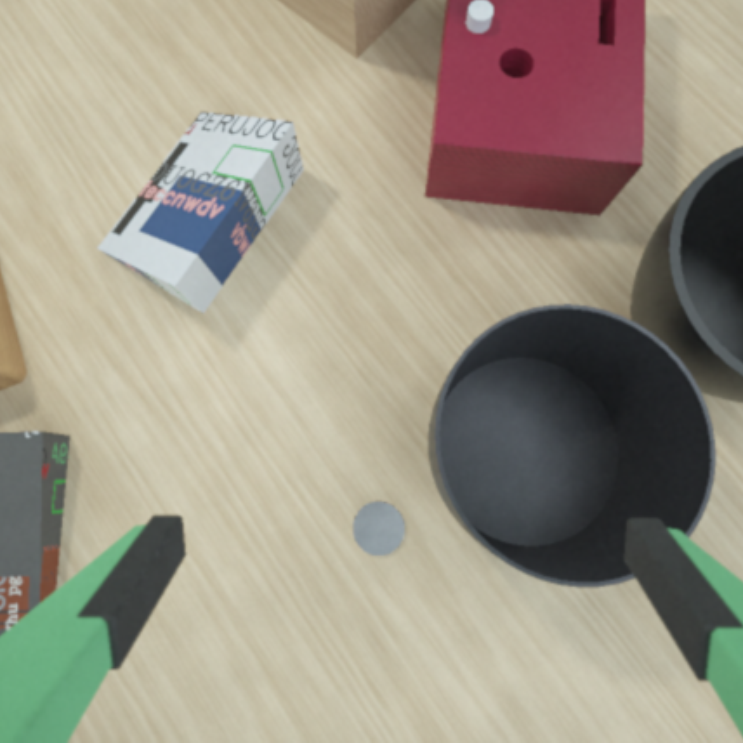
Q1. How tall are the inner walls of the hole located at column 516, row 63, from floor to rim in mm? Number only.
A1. 13

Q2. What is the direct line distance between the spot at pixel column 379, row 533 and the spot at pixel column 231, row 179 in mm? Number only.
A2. 152

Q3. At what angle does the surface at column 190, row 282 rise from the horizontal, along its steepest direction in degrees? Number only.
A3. 89

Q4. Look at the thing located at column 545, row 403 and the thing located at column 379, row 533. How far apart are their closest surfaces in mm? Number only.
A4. 18

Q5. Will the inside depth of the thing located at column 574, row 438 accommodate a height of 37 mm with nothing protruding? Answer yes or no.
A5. Yes

